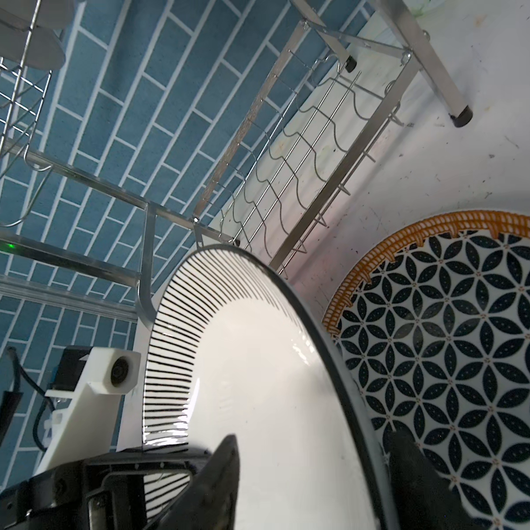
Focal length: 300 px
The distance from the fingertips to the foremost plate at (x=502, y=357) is 15 cm.
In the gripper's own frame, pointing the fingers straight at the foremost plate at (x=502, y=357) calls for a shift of 12 cm right and 4 cm down.
